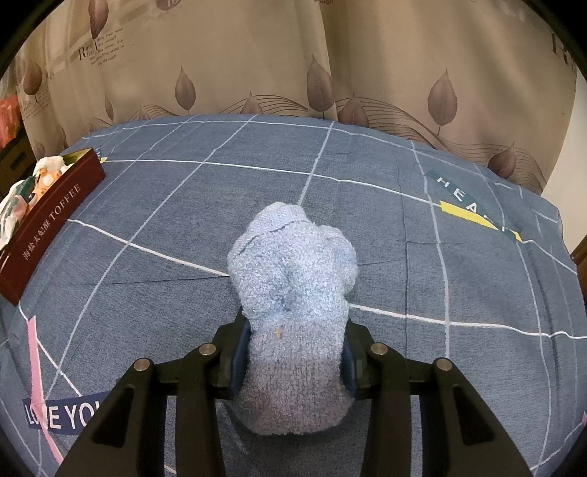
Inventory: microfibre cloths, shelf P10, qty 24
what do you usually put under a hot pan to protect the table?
A trivet
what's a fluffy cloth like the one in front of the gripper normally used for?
It's normally used for wiping or drying things.
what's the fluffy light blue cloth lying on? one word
Bedsheet
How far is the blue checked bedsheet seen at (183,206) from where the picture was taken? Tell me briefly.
The depth of the blue checked bedsheet seen at (183,206) is 0.181 meters.
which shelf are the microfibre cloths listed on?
They're listed on shelf P10.
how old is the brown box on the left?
Can't tell from the photo.
